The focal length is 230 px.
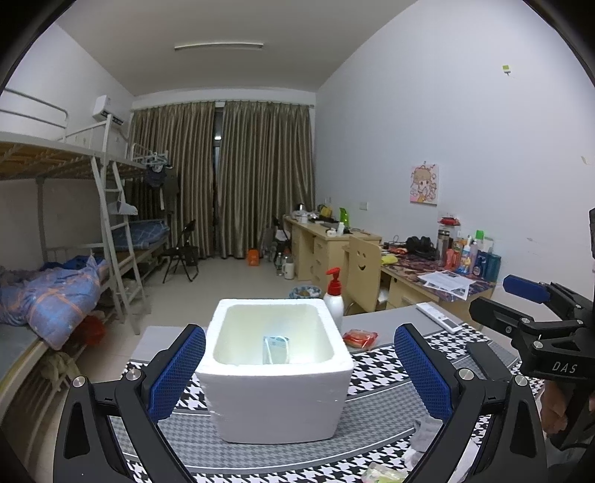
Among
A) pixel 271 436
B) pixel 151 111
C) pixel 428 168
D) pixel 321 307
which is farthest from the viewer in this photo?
pixel 151 111

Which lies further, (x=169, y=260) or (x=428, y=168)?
(x=169, y=260)

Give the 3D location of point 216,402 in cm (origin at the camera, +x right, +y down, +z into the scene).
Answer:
(-9.5, 16.6, 21.4)

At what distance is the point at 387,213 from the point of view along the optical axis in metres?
1.984

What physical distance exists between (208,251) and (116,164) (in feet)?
7.495

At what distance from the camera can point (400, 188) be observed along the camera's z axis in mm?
1765

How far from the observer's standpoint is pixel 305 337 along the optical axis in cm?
37.2

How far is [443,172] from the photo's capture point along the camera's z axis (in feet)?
4.175

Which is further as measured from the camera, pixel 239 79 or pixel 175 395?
pixel 239 79

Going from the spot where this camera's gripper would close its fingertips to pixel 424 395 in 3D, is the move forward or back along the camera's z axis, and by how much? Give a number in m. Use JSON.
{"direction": "back", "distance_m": 0.059}

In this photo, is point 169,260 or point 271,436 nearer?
point 271,436

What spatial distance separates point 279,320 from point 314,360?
0.089 meters

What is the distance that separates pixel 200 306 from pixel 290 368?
2166 mm

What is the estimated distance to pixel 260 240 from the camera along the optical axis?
12.421 ft

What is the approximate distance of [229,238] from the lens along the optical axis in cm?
372.3

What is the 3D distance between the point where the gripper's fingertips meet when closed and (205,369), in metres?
0.148

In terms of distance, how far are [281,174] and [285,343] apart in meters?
3.713

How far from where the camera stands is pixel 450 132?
3.707 ft

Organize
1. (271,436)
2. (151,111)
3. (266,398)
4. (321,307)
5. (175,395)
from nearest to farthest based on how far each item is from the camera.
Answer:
(175,395) < (266,398) < (271,436) < (321,307) < (151,111)

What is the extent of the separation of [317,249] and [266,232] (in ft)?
5.026

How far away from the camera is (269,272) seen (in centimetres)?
323.5

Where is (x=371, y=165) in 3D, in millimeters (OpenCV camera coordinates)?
(750, -964, 2158)

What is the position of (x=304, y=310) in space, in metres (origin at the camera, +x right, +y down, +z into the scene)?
(0.008, 0.085, 0.372)

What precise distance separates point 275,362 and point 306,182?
3.796 m

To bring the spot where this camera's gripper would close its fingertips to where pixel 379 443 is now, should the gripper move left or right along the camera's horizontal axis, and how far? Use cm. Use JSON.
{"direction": "right", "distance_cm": 12.3}

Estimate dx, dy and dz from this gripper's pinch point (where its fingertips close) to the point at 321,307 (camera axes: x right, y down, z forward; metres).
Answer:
(0.036, 0.043, 0.227)

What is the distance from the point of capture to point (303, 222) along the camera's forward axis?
287.1cm
